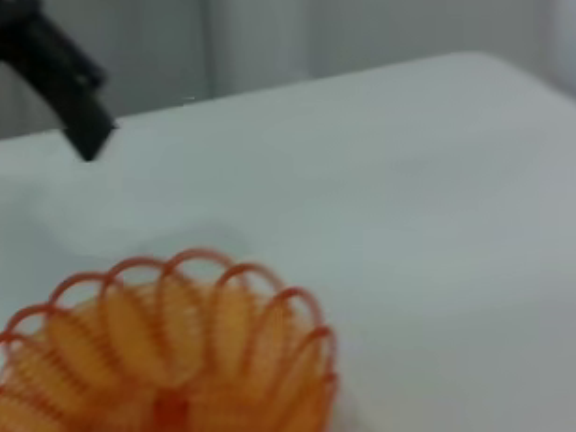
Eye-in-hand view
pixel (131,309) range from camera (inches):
19.3
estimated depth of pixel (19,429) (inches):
17.2
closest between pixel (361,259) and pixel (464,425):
pixel (464,425)
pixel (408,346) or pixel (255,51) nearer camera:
pixel (408,346)
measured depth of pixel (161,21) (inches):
72.7
